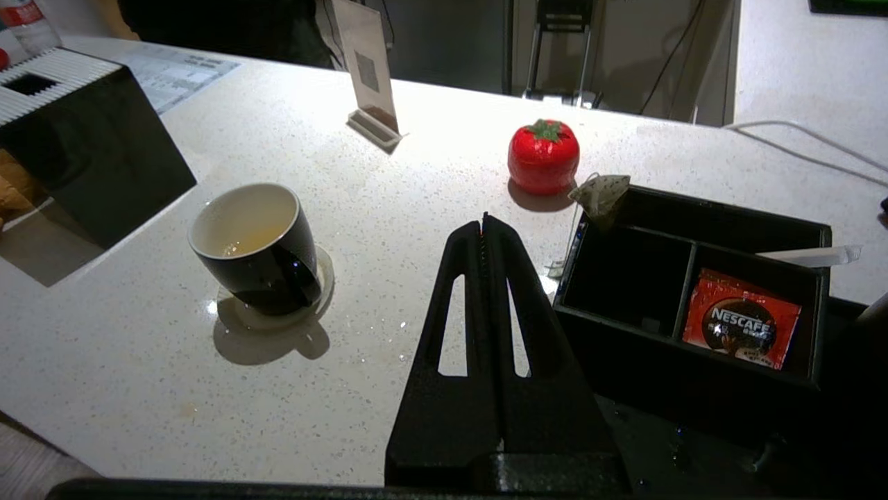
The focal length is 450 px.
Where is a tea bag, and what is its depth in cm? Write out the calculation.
Location: (602, 194)
Edge pixels: (586, 214), (627, 175)
Apparent size = √((627 − 586)² + (214 − 175)²) = 57 px
Real size ≈ 3.9 cm
Distance = focal length × real size ÷ apparent size = 450 × 3.9 ÷ 57 = 30.8 cm
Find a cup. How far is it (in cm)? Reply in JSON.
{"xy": [260, 257], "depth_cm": 33.5}
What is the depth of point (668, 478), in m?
0.28
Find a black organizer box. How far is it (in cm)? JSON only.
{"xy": [682, 369], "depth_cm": 28.5}
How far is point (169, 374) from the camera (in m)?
0.38
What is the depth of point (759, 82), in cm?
58.1
